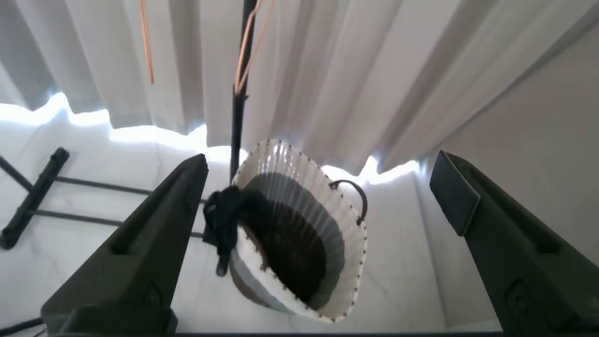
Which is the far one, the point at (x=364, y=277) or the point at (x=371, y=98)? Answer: point at (x=364, y=277)
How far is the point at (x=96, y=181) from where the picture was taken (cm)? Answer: 120.1
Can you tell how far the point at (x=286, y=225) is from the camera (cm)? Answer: 117.8
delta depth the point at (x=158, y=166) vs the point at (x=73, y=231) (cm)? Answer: 20.5
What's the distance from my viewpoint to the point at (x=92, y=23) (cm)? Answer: 93.8
